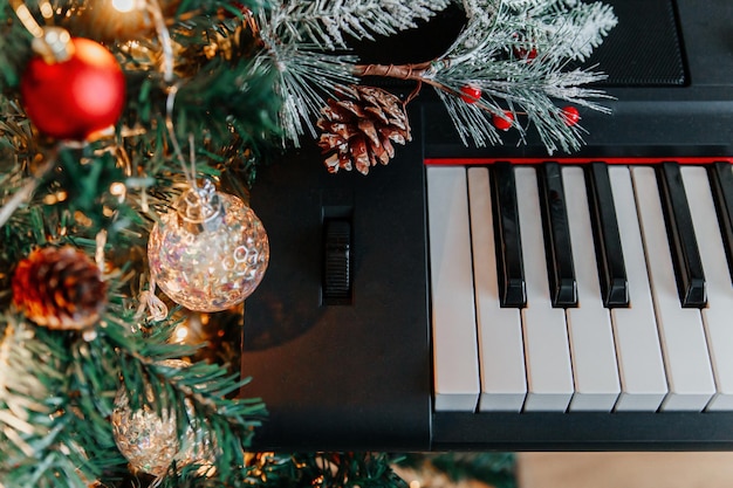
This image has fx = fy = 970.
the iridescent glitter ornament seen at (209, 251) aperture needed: 6 cm
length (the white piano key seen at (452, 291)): 13 cm
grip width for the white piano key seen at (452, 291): 2 cm
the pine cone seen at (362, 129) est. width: 5 cm
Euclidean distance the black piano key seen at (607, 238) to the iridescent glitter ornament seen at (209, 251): 23 cm
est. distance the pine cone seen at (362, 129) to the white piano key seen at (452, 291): 11 cm
